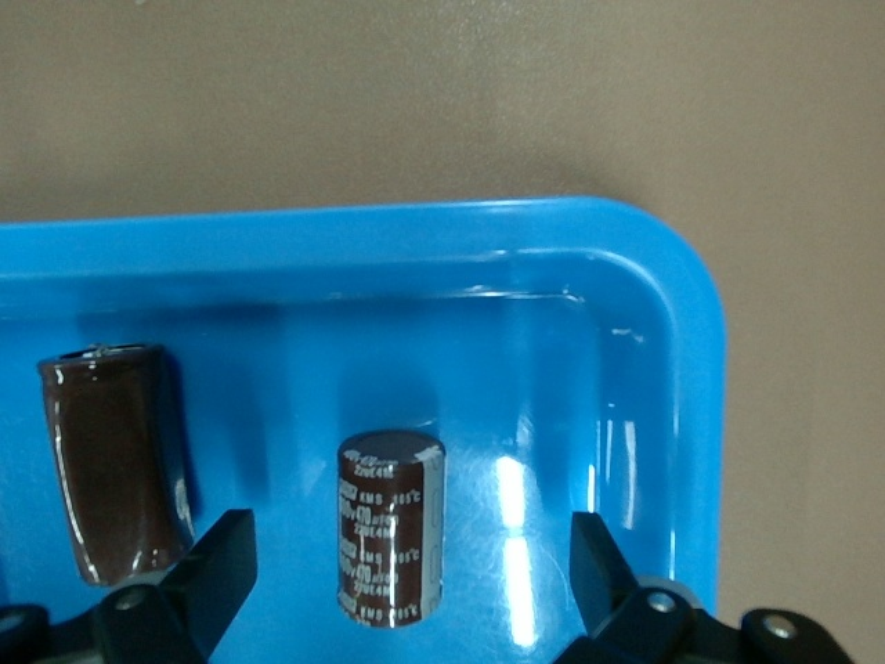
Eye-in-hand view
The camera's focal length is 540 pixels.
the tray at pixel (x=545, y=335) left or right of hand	Right
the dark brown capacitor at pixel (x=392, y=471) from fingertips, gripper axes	Left by 0.004 meters; up by 0.031 meters; back by 0.025 meters
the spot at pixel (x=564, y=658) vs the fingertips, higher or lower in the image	Lower
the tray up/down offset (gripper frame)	Up by 0.063 meters
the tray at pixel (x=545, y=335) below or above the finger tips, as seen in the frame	Above
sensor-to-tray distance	0.160 meters
